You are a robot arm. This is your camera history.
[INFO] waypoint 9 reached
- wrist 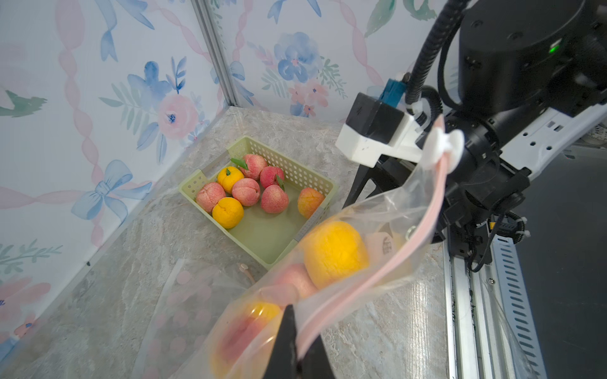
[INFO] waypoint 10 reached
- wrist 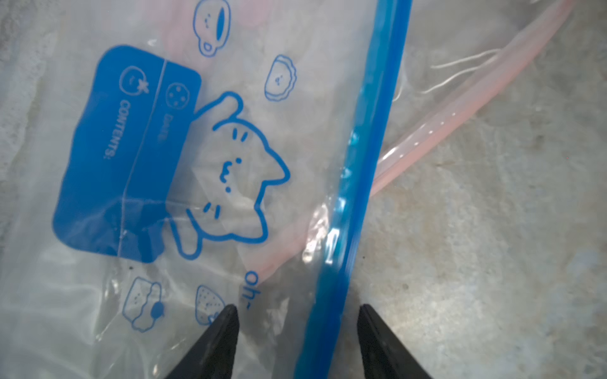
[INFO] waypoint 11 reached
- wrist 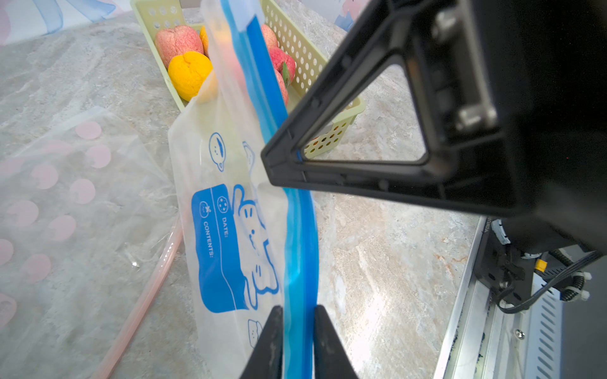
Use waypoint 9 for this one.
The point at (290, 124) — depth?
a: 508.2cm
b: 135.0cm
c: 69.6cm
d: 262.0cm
c: 69.6cm
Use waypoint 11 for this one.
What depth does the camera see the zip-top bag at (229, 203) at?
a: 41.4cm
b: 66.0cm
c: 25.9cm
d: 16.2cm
d: 16.2cm
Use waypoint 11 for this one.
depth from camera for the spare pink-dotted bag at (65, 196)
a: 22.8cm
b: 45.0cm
a: 22.8cm
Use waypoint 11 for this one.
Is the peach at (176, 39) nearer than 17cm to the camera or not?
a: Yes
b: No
b: No
